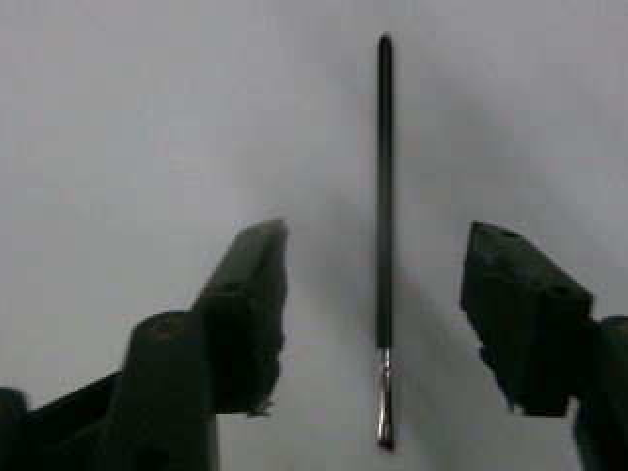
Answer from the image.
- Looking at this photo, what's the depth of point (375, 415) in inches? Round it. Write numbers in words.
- Six inches
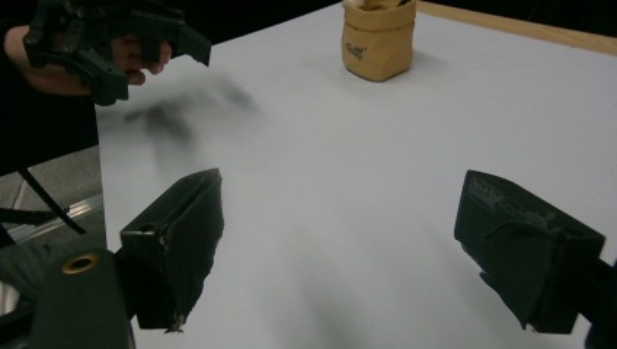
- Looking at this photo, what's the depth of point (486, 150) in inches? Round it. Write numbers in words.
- Ten inches
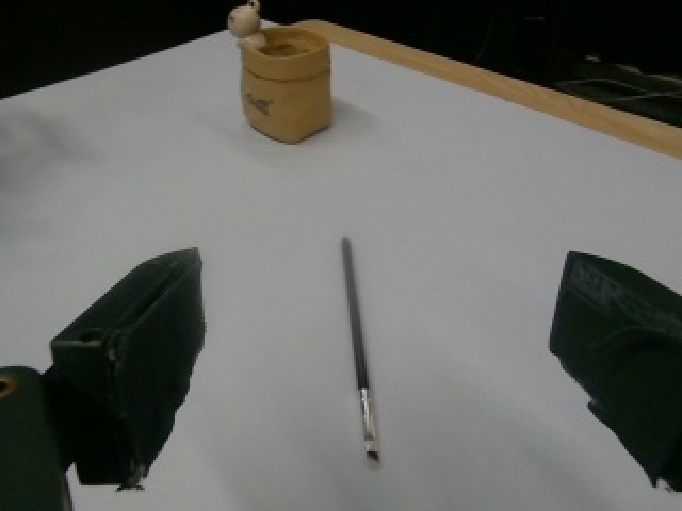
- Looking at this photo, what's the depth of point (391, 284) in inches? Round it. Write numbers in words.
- Eleven inches
